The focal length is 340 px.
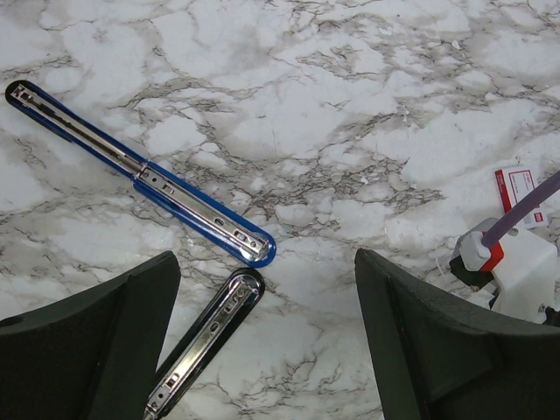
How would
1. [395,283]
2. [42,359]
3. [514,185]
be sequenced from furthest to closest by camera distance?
[514,185]
[395,283]
[42,359]

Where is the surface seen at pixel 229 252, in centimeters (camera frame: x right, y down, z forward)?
(-5.1, 3.6, 32.8)

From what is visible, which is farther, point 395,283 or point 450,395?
point 395,283

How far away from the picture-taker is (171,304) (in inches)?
5.40

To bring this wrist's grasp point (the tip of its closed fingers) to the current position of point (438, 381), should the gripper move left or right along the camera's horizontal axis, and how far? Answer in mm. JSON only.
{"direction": "right", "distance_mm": 41}

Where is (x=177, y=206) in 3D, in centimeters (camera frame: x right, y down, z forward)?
(-9.6, -0.8, 31.2)

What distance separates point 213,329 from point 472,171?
319 mm

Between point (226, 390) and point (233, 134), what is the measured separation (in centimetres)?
24.9

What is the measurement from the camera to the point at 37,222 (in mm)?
321

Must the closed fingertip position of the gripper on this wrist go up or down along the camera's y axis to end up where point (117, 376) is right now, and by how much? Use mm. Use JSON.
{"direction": "down", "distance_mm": 26}

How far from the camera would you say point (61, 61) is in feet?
1.134

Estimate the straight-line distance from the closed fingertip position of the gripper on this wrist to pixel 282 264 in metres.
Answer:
0.193

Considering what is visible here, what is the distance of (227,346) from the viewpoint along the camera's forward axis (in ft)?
1.061

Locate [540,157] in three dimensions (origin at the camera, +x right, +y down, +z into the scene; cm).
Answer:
(29.5, -6.5, 39.0)

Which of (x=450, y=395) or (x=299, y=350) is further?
(x=299, y=350)

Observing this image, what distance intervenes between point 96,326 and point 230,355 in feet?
0.862

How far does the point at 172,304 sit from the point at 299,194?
0.228 metres

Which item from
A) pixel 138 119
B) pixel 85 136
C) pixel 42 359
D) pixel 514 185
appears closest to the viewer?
pixel 42 359

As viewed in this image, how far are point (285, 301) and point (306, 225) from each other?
0.078 m

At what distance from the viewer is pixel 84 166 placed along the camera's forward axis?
333 millimetres

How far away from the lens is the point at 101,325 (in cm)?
8.5

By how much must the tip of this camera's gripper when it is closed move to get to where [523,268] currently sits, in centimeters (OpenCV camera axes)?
(15.2, 1.4, 5.5)

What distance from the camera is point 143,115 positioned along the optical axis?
347 millimetres

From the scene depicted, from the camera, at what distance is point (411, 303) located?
0.087 m

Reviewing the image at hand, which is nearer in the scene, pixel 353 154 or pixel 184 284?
pixel 184 284

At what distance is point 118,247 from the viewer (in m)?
0.325
